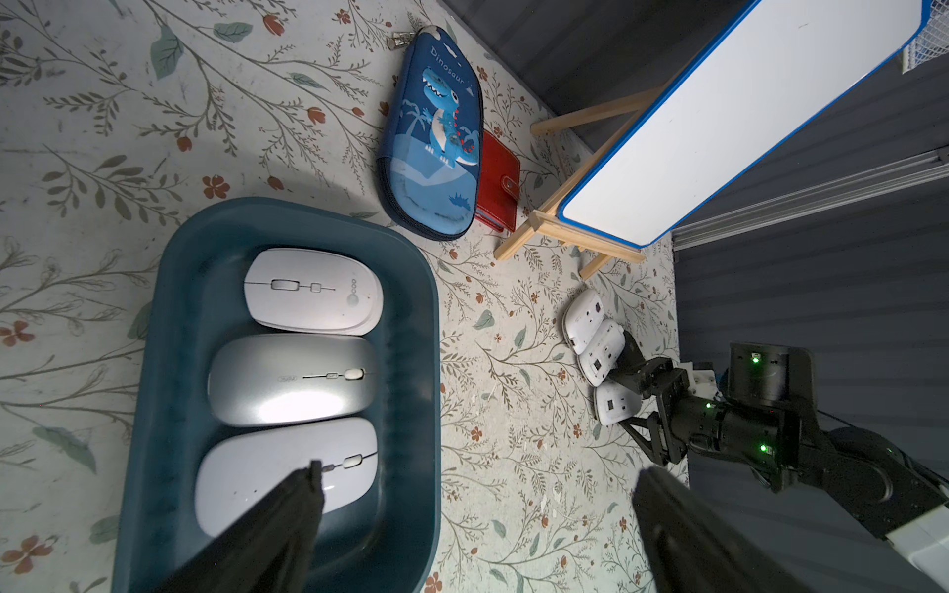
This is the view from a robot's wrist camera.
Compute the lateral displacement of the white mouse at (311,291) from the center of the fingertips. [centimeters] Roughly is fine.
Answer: My estimate is 12 centimeters to the left.
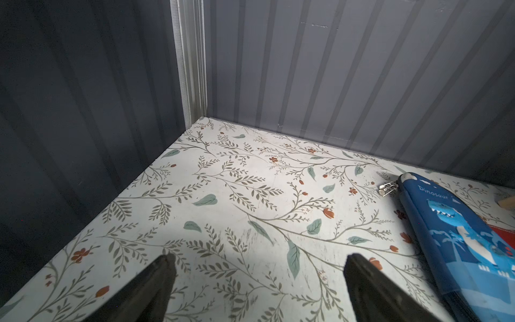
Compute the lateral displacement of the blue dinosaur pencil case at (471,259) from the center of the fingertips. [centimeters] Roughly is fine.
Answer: My estimate is 23 centimeters to the right.
